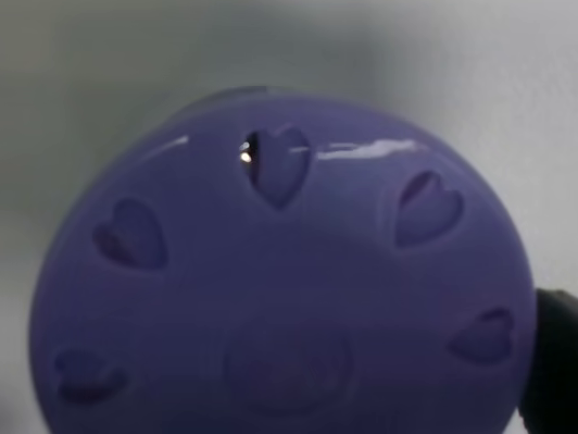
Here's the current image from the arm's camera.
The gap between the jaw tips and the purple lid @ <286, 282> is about 3.4 centimetres.
